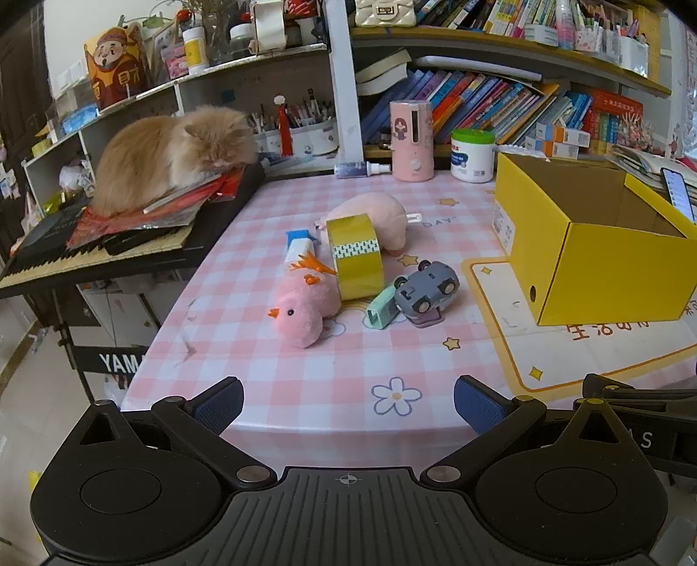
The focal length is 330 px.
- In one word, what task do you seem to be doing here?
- Tidying
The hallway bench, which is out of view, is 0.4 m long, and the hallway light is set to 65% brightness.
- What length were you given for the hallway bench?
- 0.4 m
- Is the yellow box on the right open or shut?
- The yellow box is open.
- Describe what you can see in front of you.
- A pink checked table holds plush toys, a roll of yellow tape, a toy car and a yellow box, with a fluffy cat on a keyboard to the left and crowded shelves behind.
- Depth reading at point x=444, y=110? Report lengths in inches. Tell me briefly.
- 26.0 inches, roughly.
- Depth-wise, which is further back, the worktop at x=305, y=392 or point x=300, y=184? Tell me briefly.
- Probably point x=300, y=184.
